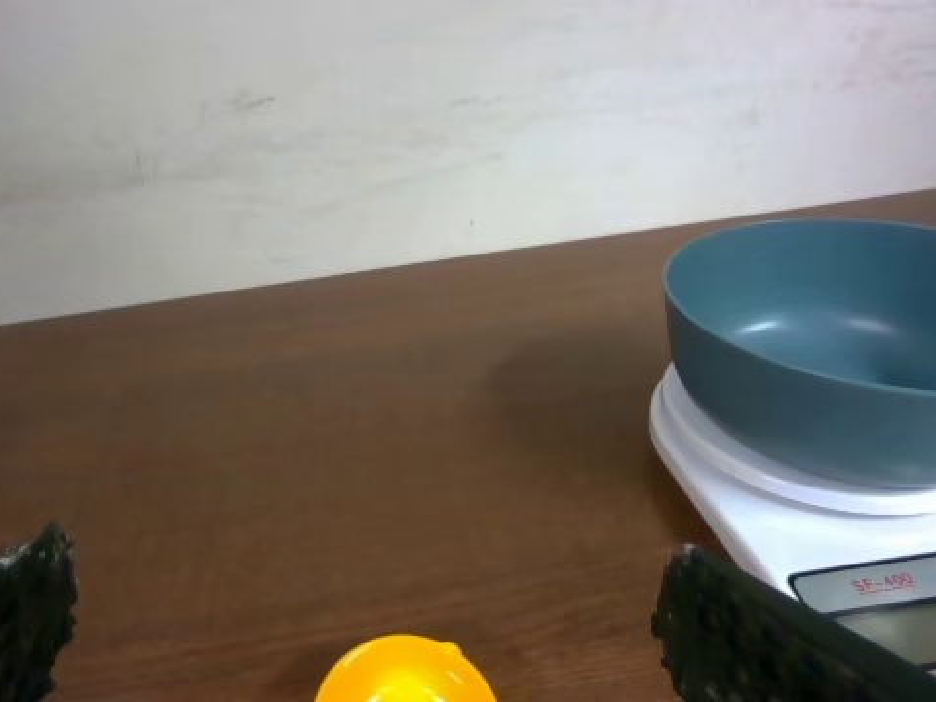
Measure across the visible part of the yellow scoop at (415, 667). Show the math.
Actual span ≈ 5.0 cm
Opposite edges: (334, 667), (474, 667)
Span in pixels = 474 − 334 = 140 px
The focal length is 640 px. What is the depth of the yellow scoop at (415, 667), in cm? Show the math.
Distance = focal length × actual span / span in pixels = 640 × 5.0 / 140 = 22.9 cm
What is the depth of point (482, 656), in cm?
26.1
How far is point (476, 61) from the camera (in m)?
0.54
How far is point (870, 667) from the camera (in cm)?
6.1
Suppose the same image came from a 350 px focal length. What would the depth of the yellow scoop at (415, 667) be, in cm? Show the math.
Distance = focal length × actual span / span in pixels = 350 × 5.0 / 140 = 12.5 cm
